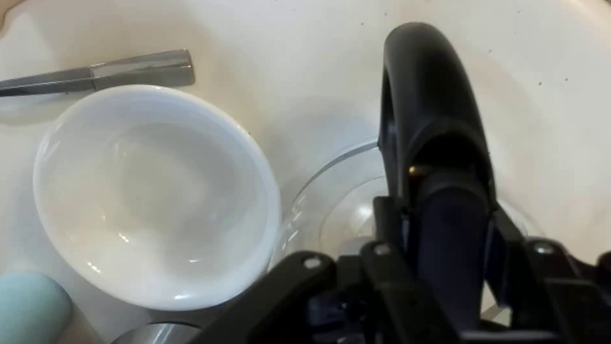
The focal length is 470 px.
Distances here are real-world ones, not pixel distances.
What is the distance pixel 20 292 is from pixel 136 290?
7.9 centimetres

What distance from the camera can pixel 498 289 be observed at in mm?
138

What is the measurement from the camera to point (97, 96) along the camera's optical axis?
0.253 meters

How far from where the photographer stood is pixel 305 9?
259 mm

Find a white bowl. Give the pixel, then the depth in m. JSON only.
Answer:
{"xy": [157, 195], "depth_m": 0.307}

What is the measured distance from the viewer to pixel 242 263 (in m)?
0.299

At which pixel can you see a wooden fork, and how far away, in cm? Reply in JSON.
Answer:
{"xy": [0, 2], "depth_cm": 27.4}

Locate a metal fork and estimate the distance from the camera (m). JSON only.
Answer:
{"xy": [83, 76], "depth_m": 0.281}

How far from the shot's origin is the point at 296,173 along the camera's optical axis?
293 millimetres

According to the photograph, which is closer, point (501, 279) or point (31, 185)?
point (501, 279)

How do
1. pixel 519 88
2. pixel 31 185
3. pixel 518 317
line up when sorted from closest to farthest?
pixel 518 317 → pixel 519 88 → pixel 31 185

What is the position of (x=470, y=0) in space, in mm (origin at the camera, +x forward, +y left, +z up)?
(248, -89, 92)

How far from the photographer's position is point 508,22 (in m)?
0.250

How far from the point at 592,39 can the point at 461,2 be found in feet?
0.252

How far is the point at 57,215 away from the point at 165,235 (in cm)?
6.1

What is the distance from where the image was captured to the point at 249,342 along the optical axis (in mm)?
93

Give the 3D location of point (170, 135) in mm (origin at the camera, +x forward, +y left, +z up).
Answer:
(289, 79, 21)

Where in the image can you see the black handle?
[431, 93]

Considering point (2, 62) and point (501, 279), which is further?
point (2, 62)

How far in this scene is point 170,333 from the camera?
0.950 feet

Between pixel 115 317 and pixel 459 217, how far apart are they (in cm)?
29.2
